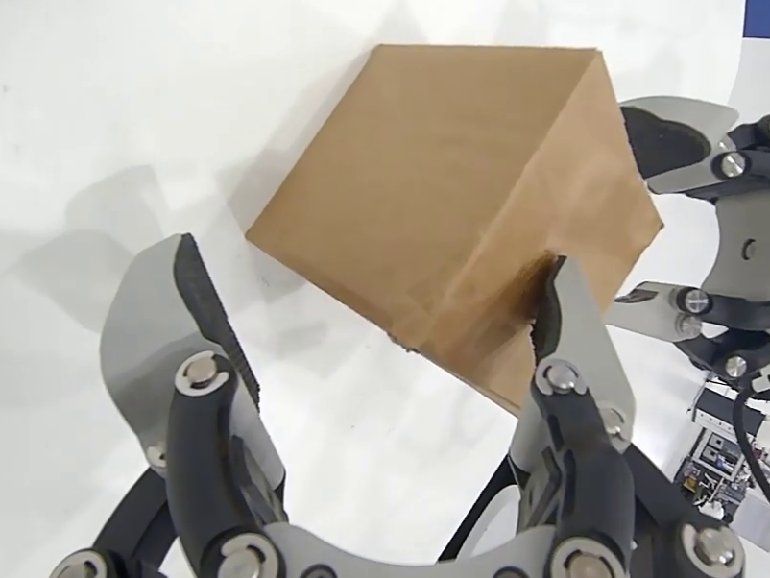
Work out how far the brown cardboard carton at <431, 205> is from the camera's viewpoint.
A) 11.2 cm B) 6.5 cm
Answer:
A
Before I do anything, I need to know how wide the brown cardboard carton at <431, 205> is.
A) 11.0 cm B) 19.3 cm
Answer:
A
